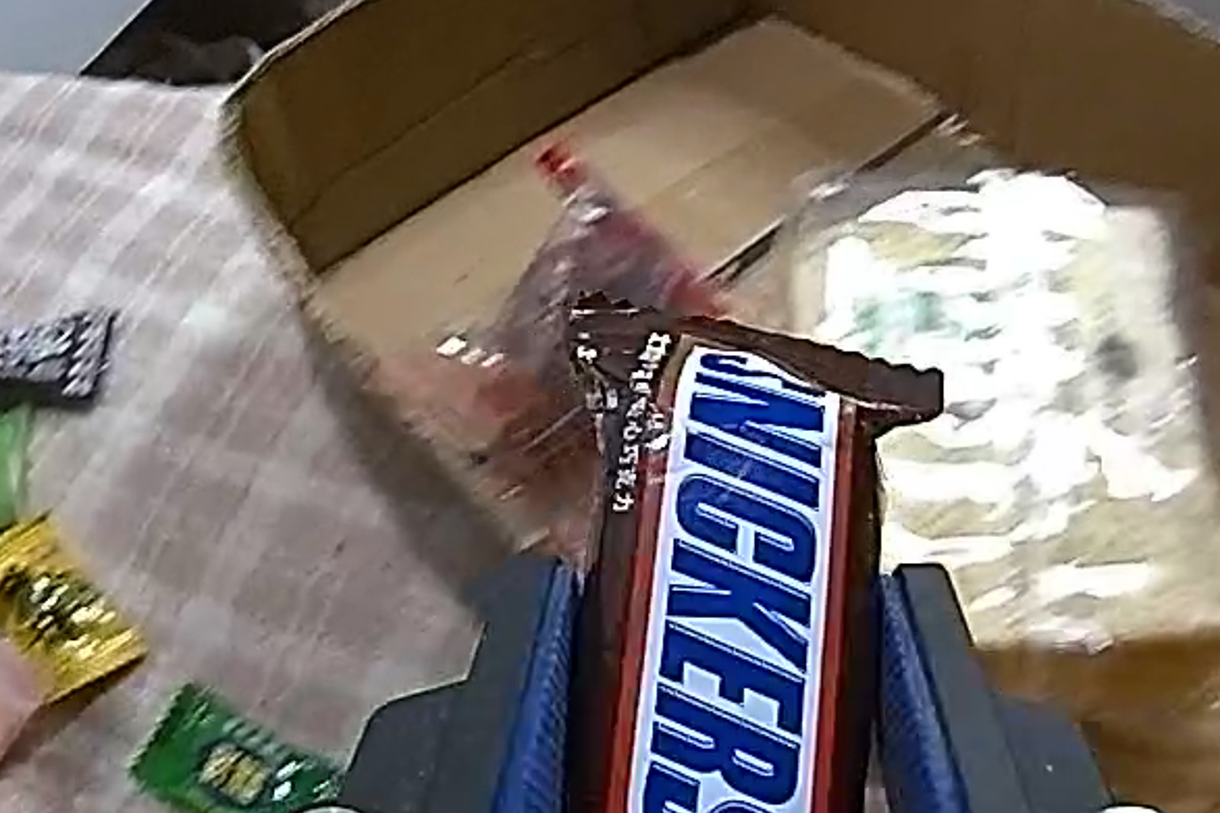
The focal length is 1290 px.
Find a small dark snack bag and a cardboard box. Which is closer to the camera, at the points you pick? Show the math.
Small dark snack bag: at (720, 707), depth ~ 9.8 cm
Cardboard box: at (730, 23), depth ~ 36.5 cm
Compare the depths: 9.8 < 36.5
Closer to the camera: small dark snack bag
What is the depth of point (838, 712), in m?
0.10
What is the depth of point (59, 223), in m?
0.35
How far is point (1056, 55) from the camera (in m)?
0.29
